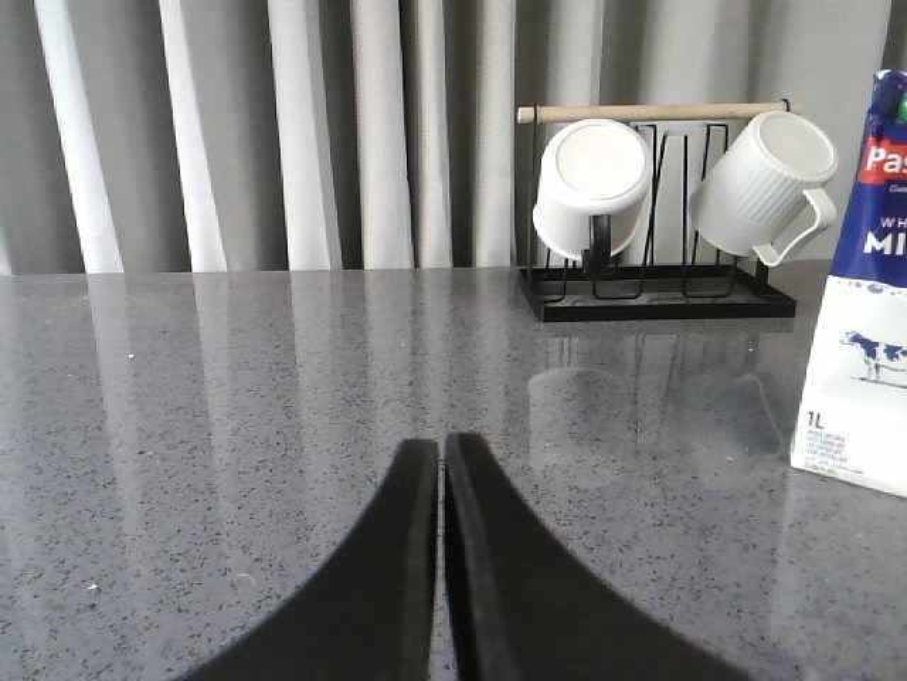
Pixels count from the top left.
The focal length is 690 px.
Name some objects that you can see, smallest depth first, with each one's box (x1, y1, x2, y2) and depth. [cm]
1. blue and white milk carton: [791, 71, 907, 497]; 36.0 cm
2. white mug: [689, 111, 838, 267]; 54.1 cm
3. white mug: [533, 119, 652, 261]; 55.0 cm
4. black dish rack: [517, 99, 796, 322]; 68.5 cm
5. white curtain: [0, 0, 907, 274]; 75.0 cm

